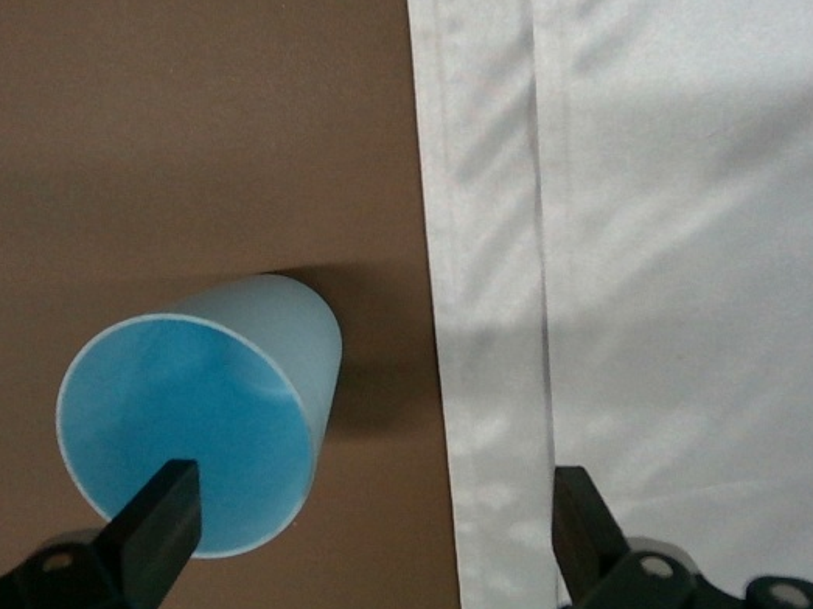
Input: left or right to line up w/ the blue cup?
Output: left
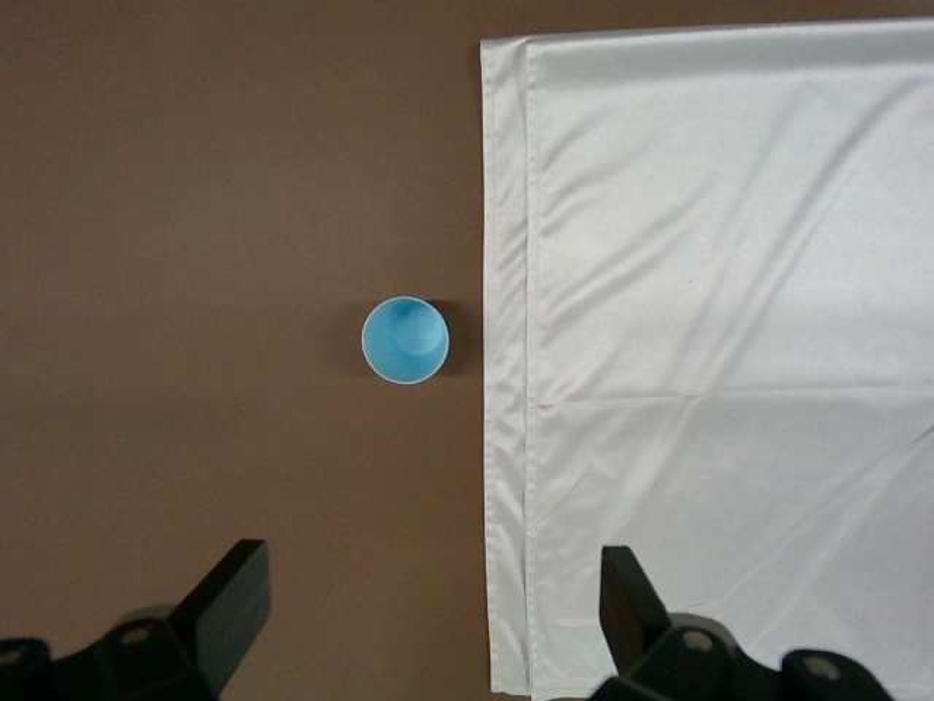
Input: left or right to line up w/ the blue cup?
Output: left
